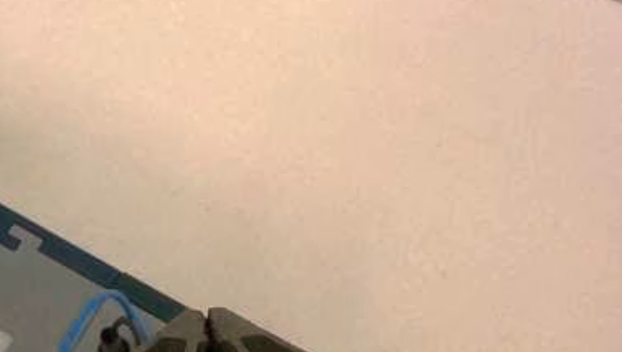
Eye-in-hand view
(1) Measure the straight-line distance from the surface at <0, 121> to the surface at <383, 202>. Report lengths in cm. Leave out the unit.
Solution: 23.3
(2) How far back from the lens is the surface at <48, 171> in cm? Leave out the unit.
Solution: 39.4
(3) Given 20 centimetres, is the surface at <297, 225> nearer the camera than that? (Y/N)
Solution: N
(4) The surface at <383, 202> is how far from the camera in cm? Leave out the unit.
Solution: 42.5
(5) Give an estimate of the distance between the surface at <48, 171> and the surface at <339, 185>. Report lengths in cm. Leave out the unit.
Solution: 17.1
